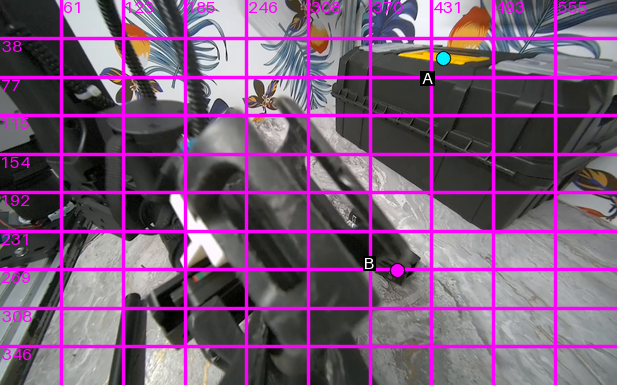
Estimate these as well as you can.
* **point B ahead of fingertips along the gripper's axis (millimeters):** 121
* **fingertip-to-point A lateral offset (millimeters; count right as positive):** 228
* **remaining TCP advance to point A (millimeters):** 333
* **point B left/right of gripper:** right
